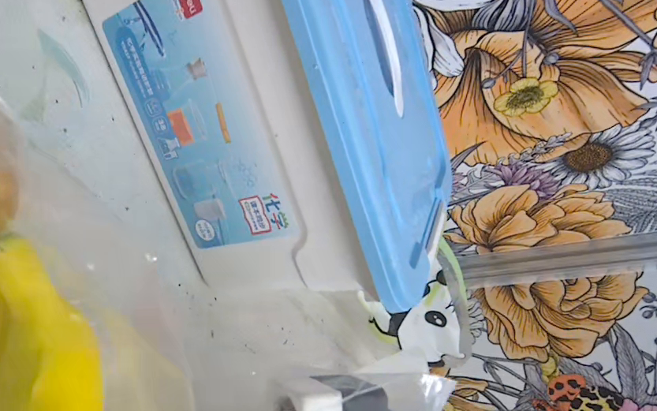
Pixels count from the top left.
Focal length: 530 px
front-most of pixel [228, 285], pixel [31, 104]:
Pixel [31, 104].
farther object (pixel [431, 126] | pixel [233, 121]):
Pixel [431, 126].
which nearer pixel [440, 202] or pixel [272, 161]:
Pixel [272, 161].
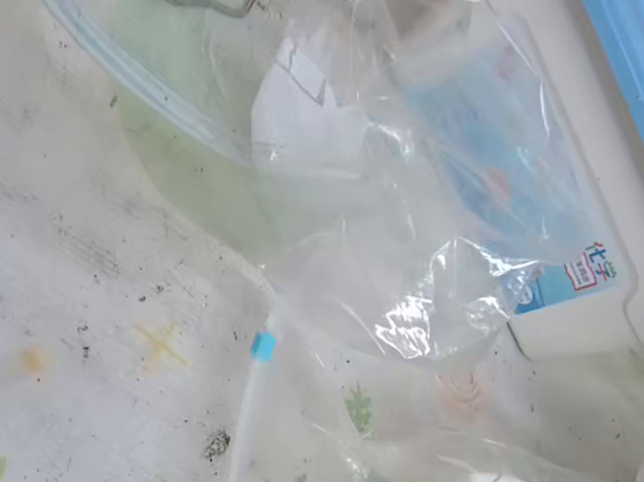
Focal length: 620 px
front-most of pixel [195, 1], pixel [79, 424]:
Pixel [79, 424].
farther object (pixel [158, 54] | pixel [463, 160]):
Pixel [463, 160].
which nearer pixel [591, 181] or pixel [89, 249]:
Pixel [89, 249].
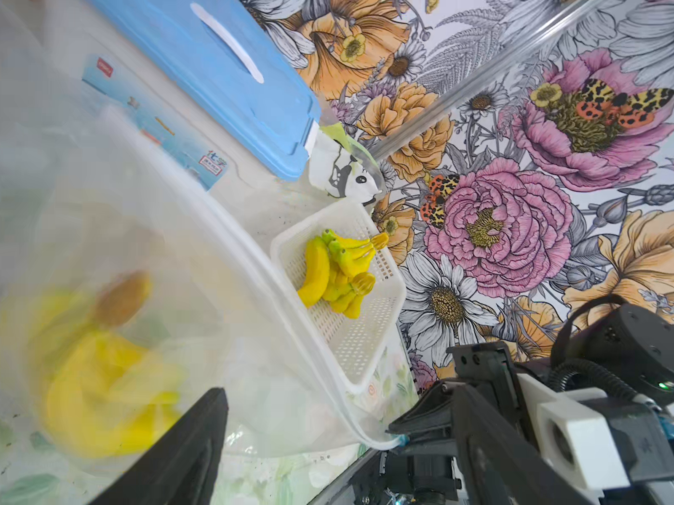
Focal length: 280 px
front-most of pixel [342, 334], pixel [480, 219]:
Pixel [342, 334].
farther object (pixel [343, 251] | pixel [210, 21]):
Pixel [343, 251].
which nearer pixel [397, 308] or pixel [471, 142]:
Pixel [397, 308].
